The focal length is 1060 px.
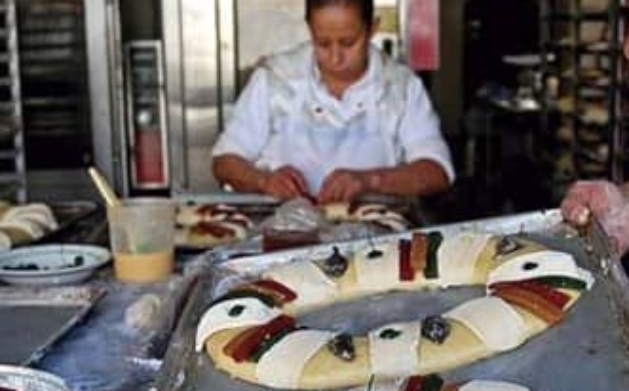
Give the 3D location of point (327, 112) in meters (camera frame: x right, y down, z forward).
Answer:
(0.04, -0.26, 3.35)

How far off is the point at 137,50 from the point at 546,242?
12.4 feet

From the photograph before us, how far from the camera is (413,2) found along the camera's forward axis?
5300 mm

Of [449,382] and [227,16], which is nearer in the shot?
[449,382]

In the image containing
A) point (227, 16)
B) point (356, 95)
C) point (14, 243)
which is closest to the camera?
point (14, 243)

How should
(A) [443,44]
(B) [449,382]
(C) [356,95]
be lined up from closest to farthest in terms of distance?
(B) [449,382]
(C) [356,95]
(A) [443,44]

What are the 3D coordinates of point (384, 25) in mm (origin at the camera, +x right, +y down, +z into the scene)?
(331, -797, 4969)

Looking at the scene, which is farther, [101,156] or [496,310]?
[101,156]

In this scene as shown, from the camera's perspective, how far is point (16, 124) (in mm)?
4069

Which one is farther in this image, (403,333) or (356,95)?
(356,95)

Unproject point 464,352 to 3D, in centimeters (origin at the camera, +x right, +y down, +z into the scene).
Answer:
(20, 21, 143)

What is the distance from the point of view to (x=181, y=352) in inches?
58.4

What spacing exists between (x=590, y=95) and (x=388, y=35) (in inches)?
43.3

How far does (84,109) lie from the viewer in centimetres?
518

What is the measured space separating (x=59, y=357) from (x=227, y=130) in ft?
5.55

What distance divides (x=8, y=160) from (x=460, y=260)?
3.69m

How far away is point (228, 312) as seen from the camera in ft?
5.10

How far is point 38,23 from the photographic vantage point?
511 cm

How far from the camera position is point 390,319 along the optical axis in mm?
1613

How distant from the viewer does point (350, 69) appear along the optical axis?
327 cm

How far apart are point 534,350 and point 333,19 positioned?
186cm

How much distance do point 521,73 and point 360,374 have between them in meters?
6.85

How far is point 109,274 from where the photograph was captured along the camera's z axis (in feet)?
7.78
